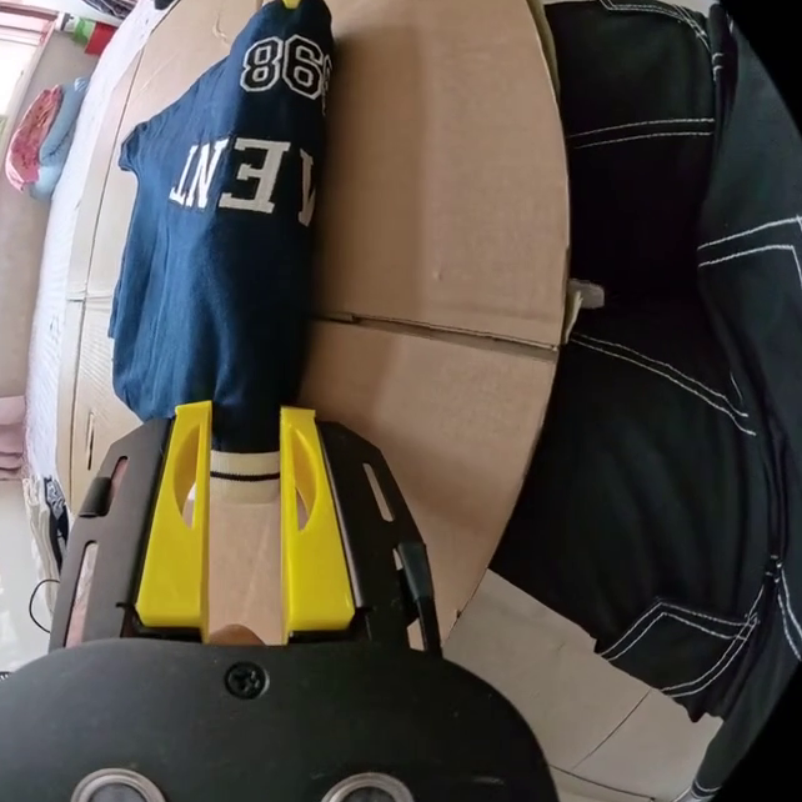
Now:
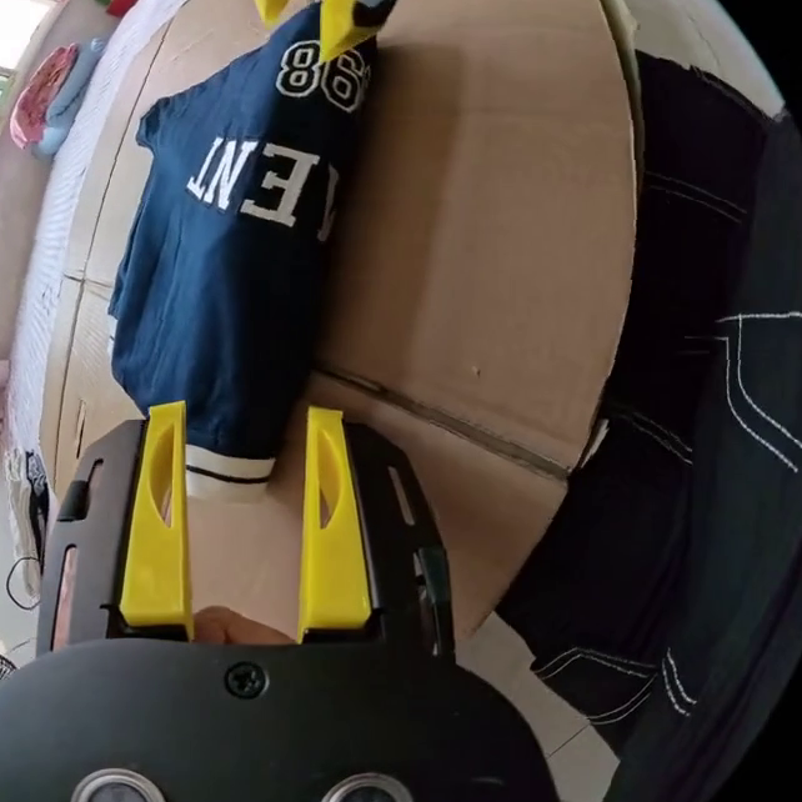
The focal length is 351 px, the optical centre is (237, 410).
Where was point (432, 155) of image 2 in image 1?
[400, 127]
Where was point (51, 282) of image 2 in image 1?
[57, 313]
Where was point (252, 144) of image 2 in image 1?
[224, 141]
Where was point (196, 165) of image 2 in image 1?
[176, 175]
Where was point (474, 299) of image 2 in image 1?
[460, 256]
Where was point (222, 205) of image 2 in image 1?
[202, 204]
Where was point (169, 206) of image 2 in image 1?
[155, 219]
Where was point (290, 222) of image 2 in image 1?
[269, 209]
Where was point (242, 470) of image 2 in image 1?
[247, 466]
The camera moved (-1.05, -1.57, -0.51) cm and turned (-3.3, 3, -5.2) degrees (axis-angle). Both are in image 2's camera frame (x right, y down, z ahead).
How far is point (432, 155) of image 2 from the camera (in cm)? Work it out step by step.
In image 1: (400, 127)
Lens distortion: too large to triangulate
Depth by eye ≈ 14.4 cm
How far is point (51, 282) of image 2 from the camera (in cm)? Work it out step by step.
In image 1: (57, 313)
Lens distortion: too large to triangulate
Depth by eye ≈ 113.5 cm
